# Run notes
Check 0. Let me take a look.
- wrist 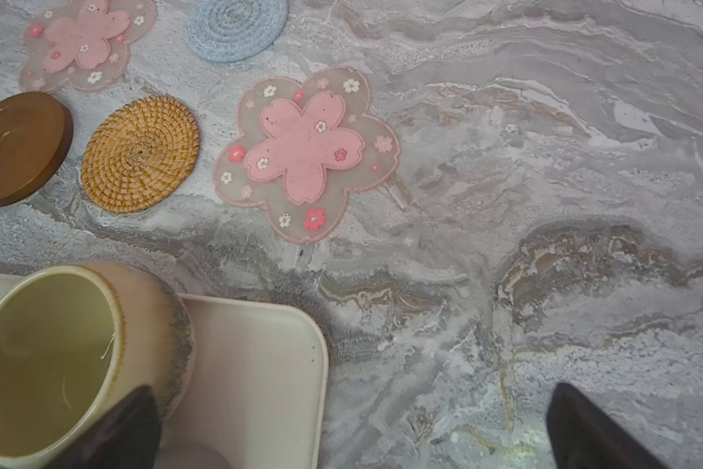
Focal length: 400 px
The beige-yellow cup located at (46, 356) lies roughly 22.8 cm from the fingertips.
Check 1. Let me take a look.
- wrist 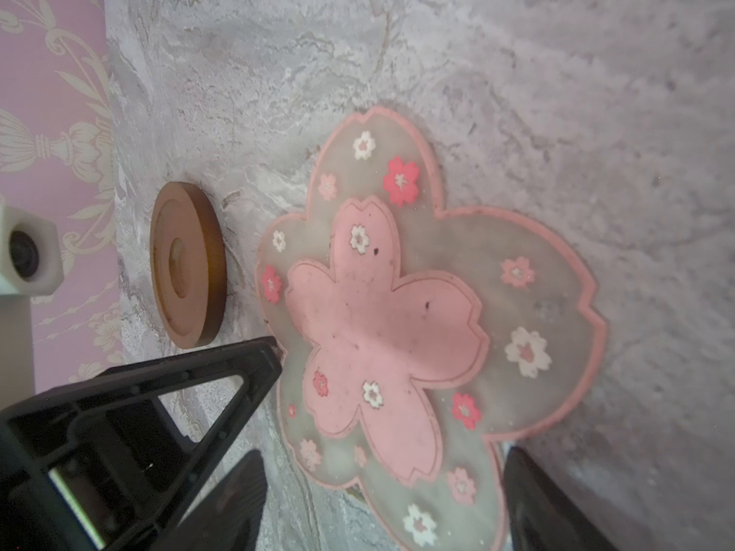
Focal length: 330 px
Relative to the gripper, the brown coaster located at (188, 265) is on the left.
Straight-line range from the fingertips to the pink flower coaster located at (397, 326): 4.3 cm.
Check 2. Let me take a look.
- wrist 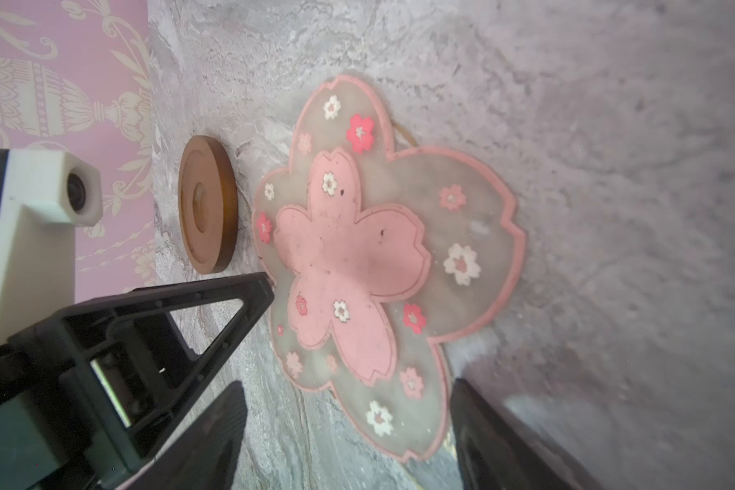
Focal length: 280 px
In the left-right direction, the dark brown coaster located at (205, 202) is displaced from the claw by 11.7 cm left.
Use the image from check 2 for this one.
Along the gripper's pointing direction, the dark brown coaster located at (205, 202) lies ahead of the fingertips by 16.3 cm.
